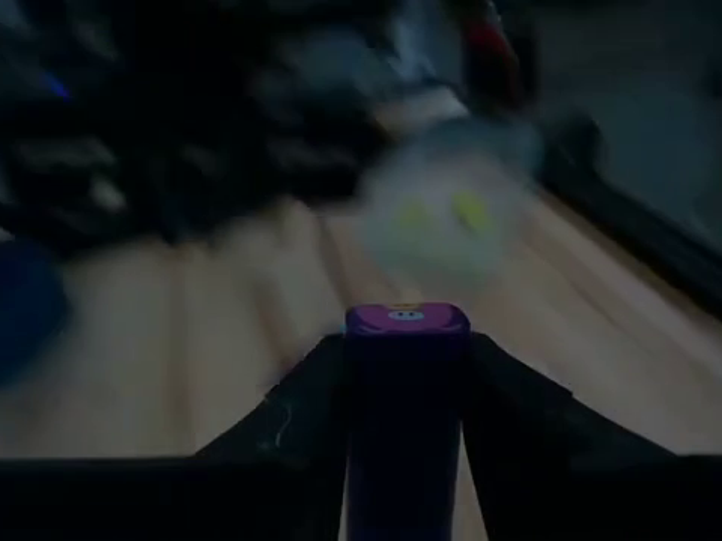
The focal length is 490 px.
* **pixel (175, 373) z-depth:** 38.8 cm
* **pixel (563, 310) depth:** 38.2 cm
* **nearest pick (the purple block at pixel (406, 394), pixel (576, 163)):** The purple block at pixel (406, 394)
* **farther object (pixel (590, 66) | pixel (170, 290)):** Pixel (590, 66)
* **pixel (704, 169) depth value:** 196.4 cm
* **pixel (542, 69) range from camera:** 309.6 cm
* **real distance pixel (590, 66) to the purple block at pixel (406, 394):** 348.5 cm
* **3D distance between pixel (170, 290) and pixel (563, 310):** 35.8 cm
